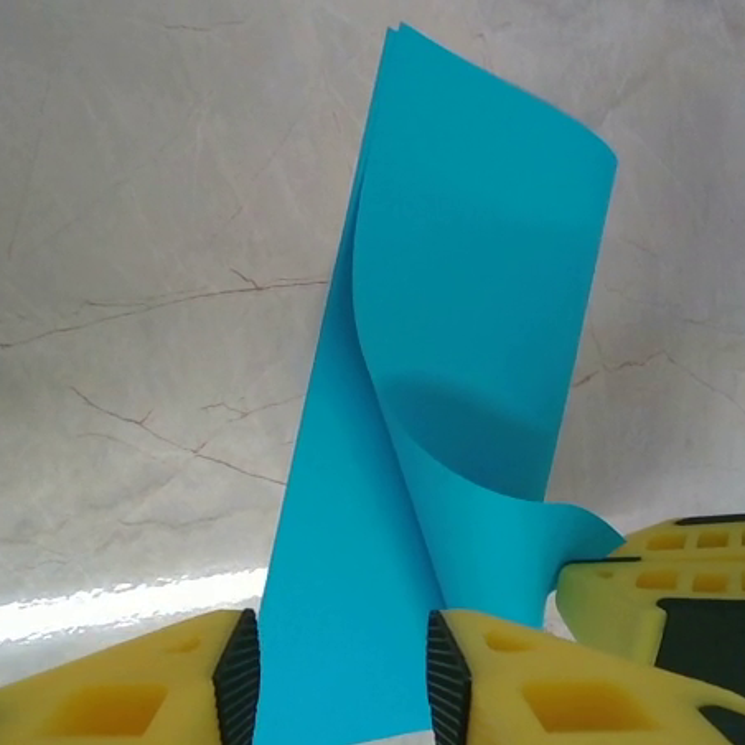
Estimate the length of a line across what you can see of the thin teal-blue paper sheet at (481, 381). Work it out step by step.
Physical size ≈ 19.4 cm
Edges: (406, 732), (542, 102)
Apparent size = √((542 - 406)² + (732 - 102)²) = 645 px
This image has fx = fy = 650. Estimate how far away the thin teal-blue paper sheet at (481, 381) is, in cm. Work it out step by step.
Distance from the camera = focal length · physical size / apparent size = 650 · 19.4 / 645 = 19.6 cm
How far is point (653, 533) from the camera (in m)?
0.188
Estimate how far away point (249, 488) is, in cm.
15.6
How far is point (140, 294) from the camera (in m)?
0.133
